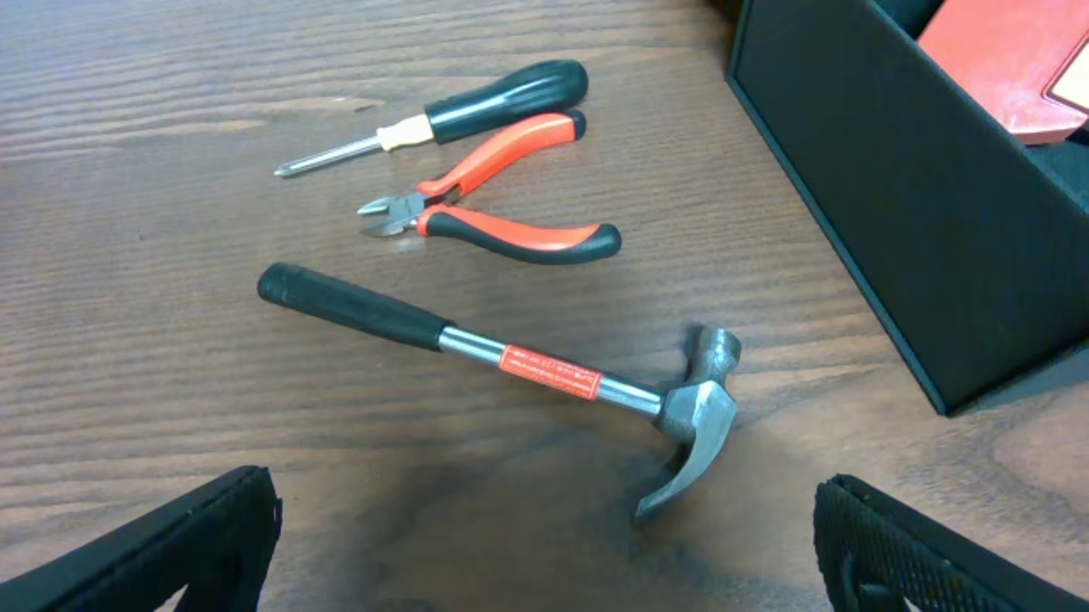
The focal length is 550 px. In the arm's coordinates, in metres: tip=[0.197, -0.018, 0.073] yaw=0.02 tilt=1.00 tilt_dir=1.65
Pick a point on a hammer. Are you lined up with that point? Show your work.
Hammer: at (689, 410)
Spot straight below the gripper: (566, 558)
Offset right in the image ≈ 0.040 m
Offset up in the image ≈ 0.040 m
Image right, in the arm's axes = (cos(yaw), sin(yaw)) = (cos(0.02), sin(0.02)) = (1.000, 0.020)
Image up, in the arm's axes = (-sin(yaw), cos(yaw)) = (-0.020, 1.000)
Move = offset right × image right + offset up × image up = 0.040 × (1.000, 0.020) + 0.040 × (-0.020, 1.000) = (0.039, 0.041) m
Goal = tip + move = (0.197, -0.018) + (0.039, 0.041) = (0.236, 0.023) m
Distance to move = √(0.039² + 0.041²) = 0.057 m
Lined up (within 0.02 m)? 0.057 ≥ 0.02, so no
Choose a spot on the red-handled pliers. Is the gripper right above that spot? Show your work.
Red-handled pliers: at (421, 211)
Spot straight below the gripper: (566, 558)
Offset right in the image ≈ -0.059 m
Offset up in the image ≈ 0.130 m
Image right, in the arm's axes = (cos(yaw), sin(yaw)) = (cos(0.02), sin(0.02)) = (1.000, 0.020)
Image up, in the arm's axes = (-sin(yaw), cos(yaw)) = (-0.020, 1.000)
Move = offset right × image right + offset up × image up = -0.059 × (1.000, 0.020) + 0.130 × (-0.020, 1.000) = (-0.062, 0.129) m
Goal = tip + move = (0.197, -0.018) + (-0.062, 0.129) = (0.135, 0.111) m
Distance to move = √((-0.062)² + 0.129²) = 0.143 m
Lined up (within 0.02 m)? 0.143 ≥ 0.02, so no
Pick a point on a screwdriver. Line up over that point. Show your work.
Screwdriver: at (547, 85)
Spot straight below the gripper: (566, 558)
Offset right in the image ≈ -0.007 m
Offset up in the image ≈ 0.194 m
Image right, in the arm's axes = (cos(yaw), sin(yaw)) = (cos(0.02), sin(0.02)) = (1.000, 0.020)
Image up, in the arm's axes = (-sin(yaw), cos(yaw)) = (-0.020, 1.000)
Move = offset right × image right + offset up × image up = -0.007 × (1.000, 0.020) + 0.194 × (-0.020, 1.000) = (-0.011, 0.194) m
Goal = tip + move = (0.197, -0.018) + (-0.011, 0.194) = (0.186, 0.176) m
Distance to move = √((-0.011)² + 0.194²) = 0.194 m
Lined up already (within 0.02 m)? 0.194 ≥ 0.02, so no
